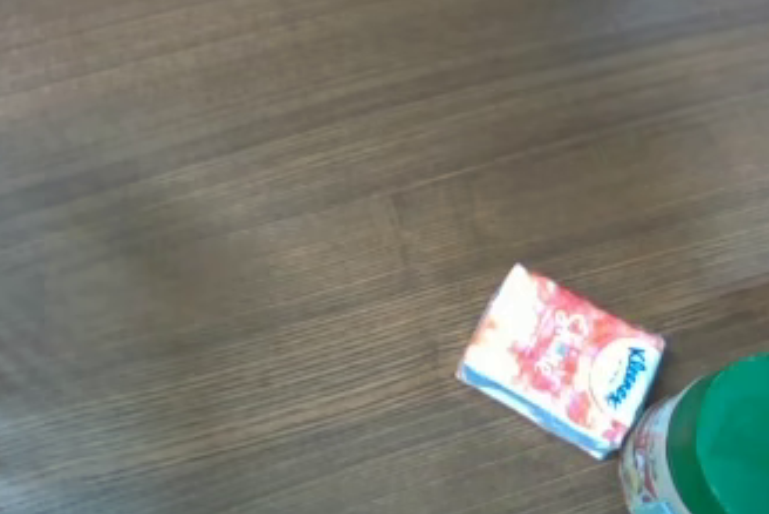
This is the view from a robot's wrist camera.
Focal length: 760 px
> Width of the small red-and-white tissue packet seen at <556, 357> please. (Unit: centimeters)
7.4 cm
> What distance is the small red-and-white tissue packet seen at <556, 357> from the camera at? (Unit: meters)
0.316 m
